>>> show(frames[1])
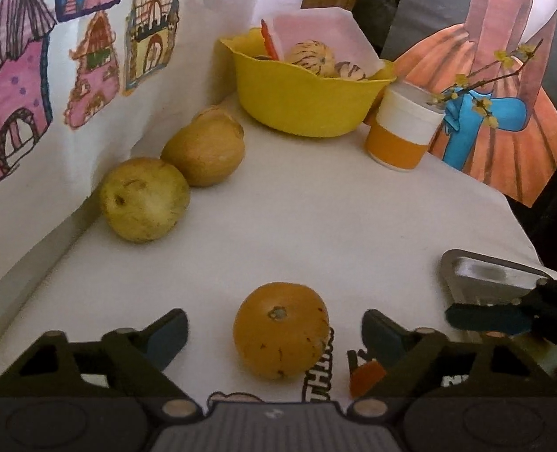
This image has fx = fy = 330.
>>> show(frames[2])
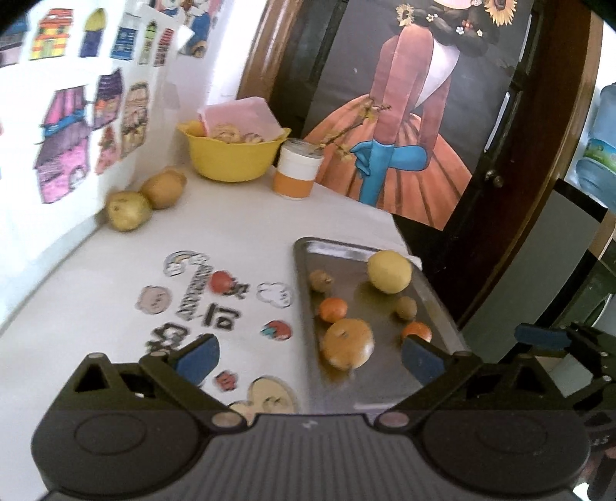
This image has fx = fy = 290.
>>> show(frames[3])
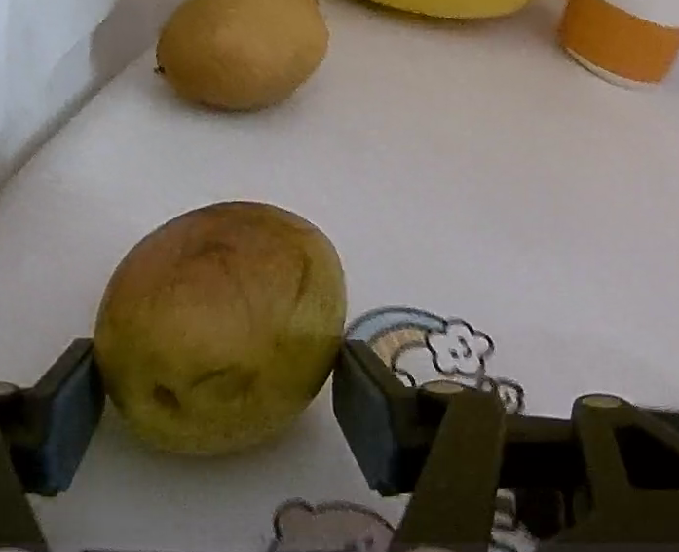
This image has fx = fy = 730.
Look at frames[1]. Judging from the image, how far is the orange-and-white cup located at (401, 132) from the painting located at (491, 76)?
18.5 inches
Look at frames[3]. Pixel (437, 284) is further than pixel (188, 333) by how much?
4.1 inches farther.
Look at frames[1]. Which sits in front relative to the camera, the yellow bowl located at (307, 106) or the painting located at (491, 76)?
The yellow bowl is closer to the camera.
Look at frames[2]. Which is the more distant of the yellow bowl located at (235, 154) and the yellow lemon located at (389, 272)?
The yellow bowl is farther.
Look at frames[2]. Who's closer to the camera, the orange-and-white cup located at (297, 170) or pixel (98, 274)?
Pixel (98, 274) is the nearer one.
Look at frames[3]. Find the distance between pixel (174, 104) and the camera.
About 10.7 inches.
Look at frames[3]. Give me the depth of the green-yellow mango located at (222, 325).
It's roughly 5.1 inches from the lens.
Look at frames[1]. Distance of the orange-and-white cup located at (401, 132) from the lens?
Roughly 14.2 inches.
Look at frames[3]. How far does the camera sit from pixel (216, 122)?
About 10.6 inches.
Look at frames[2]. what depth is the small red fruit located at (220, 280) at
11.2 inches from the camera.
